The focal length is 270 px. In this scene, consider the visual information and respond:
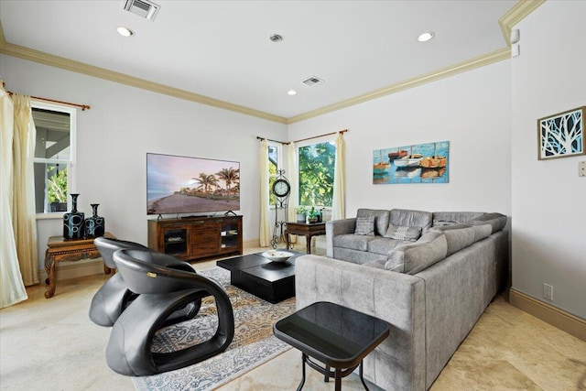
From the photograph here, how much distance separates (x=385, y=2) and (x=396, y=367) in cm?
294

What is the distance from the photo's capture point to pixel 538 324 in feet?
7.57

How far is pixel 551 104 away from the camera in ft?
7.61

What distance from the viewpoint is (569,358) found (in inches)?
72.8

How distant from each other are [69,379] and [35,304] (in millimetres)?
1691

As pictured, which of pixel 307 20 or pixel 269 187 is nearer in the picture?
pixel 307 20

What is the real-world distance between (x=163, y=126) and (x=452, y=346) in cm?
471

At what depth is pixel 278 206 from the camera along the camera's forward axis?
613 centimetres

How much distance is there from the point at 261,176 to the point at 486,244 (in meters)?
4.25

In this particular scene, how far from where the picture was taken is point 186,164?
4.68 meters

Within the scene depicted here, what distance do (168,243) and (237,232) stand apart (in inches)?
48.4

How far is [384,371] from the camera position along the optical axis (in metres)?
1.47

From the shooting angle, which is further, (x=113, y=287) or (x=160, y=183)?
(x=160, y=183)

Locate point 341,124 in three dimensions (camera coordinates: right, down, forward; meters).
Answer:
(0.95, -1.41, 5.30)

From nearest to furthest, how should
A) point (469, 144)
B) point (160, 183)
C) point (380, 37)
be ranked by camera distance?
1. point (380, 37)
2. point (469, 144)
3. point (160, 183)

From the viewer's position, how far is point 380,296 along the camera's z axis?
1.45m

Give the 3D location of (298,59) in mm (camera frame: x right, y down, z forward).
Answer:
(79, -1809, 3572)

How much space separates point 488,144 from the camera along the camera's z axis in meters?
3.54

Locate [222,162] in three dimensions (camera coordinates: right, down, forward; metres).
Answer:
(-1.37, -0.64, 5.17)

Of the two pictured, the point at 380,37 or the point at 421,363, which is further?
the point at 380,37

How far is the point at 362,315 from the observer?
1.46 m

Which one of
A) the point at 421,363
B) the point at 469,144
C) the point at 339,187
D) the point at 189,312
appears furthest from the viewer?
the point at 339,187

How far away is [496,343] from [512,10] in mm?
3019
